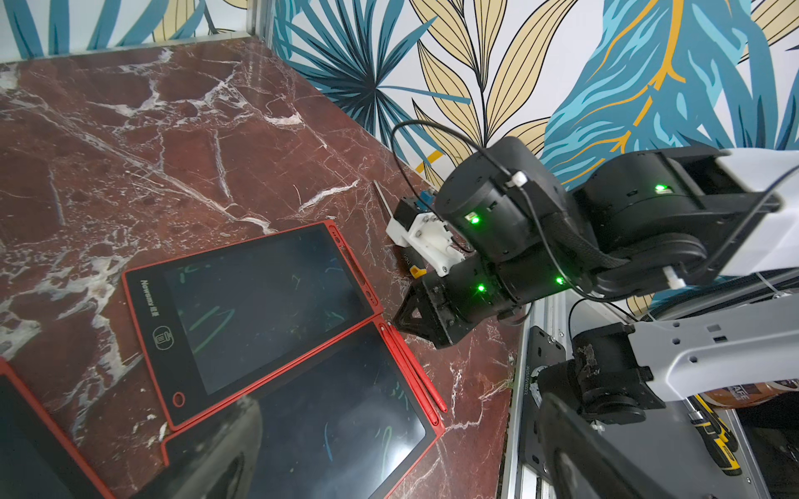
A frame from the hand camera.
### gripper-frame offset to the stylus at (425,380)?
Using the gripper's own axes, the move from the fingertips to the stylus at (425,380) is 3.3 cm to the right, 20.0 cm down and 17.3 cm forward.

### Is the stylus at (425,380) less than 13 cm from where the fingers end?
No.

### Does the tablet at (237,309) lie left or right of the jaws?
For the tablet at (237,309), it's left.

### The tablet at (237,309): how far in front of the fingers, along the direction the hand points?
The tablet at (237,309): 16.6 cm.

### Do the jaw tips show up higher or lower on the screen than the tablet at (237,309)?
The jaw tips are lower in the camera image.

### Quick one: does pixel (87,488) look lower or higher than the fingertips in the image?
Pixel (87,488) is lower in the image.

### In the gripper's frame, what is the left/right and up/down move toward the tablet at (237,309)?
The gripper should go 16.4 cm to the left and 9.3 cm down.

